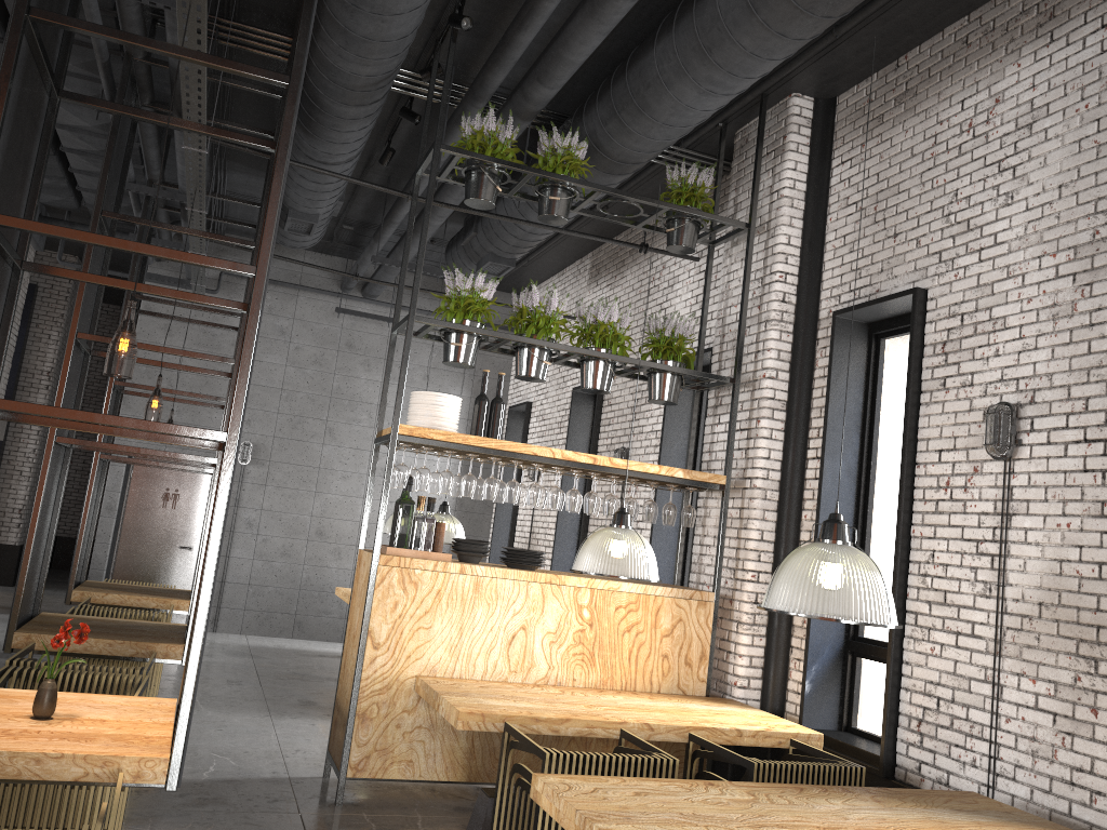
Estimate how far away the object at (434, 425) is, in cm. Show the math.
Edge pixels: (405, 424), (458, 425)
Real size ≈ 34.0 cm
Size in the image = √((458 − 405)² + (425 − 424)²) = 53 px
Focal length ≈ 960 px
Depth = focal length × real size ÷ size in the image = 960 × 34.0 ÷ 53 = 615.8 cm
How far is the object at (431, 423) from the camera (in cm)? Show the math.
Edge pixels: (405, 423), (458, 423)
Real size ≈ 34.7 cm
Size in the image = 458 − 405 = 53 px
Depth = focal length × real size ÷ size in the image = 960 × 34.7 ÷ 53 = 628.5 cm
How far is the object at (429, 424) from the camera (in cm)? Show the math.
Edge pixels: (406, 423), (458, 423)
Real size ≈ 33.3 cm
Size in the image = 458 − 406 = 52 px
Depth = focal length × real size ÷ size in the image = 960 × 33.3 ÷ 52 = 614.8 cm
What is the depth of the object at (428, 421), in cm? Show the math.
Edge pixels: (404, 422), (458, 423)
Real size ≈ 34.9 cm
Size in the image = √((458 − 404)² + (423 − 422)²) = 54 px
Depth = focal length × real size ÷ size in the image = 960 × 34.9 ÷ 54 = 620.4 cm
